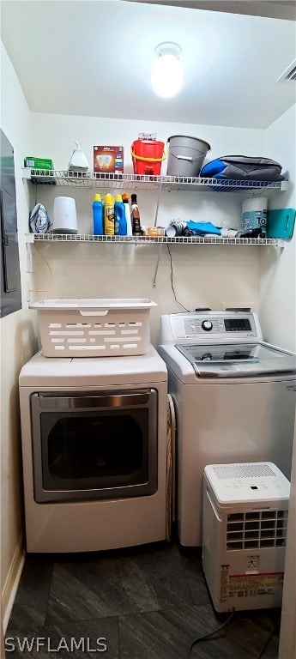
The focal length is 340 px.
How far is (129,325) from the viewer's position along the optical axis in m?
1.73

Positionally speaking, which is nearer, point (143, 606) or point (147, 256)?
point (143, 606)

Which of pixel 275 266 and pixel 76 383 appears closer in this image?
pixel 76 383

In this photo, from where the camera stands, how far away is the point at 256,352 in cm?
194

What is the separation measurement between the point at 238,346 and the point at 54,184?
1490 mm

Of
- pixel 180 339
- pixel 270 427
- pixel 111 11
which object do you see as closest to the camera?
pixel 111 11

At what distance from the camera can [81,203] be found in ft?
7.13

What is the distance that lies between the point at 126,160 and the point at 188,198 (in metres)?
0.47

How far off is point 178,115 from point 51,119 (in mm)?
783

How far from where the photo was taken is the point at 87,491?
1.59 m

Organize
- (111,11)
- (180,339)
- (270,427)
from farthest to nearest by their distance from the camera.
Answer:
1. (180,339)
2. (270,427)
3. (111,11)

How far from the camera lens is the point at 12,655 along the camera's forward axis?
1249mm

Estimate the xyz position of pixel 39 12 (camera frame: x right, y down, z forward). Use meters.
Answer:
(-0.42, -1.23, 1.33)

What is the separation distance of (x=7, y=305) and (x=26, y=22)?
114cm

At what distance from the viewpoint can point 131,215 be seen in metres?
2.06

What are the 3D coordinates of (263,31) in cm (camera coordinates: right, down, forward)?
(47, -121, 139)

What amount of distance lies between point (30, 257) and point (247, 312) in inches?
55.7

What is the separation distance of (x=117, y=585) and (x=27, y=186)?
6.80 feet

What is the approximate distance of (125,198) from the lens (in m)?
2.05

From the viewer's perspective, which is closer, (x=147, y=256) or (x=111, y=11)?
(x=111, y=11)

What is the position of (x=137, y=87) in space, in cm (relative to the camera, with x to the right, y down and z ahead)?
(-5, -127, 179)

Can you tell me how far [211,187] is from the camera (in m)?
2.10

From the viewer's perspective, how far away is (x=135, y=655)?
1251 mm
